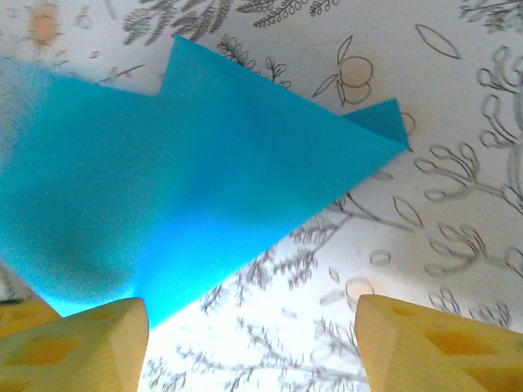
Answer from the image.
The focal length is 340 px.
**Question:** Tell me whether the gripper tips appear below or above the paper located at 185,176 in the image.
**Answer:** The gripper tips appear below the paper located at 185,176 in the image.

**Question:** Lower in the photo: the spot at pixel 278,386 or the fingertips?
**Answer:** The spot at pixel 278,386 is lower in the photo.

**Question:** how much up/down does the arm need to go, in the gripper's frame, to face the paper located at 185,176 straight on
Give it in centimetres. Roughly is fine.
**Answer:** Go 2 cm up.

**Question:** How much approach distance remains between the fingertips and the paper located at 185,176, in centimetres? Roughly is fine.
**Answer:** About 5 cm.

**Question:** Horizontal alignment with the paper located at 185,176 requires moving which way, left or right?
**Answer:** I'd say left.

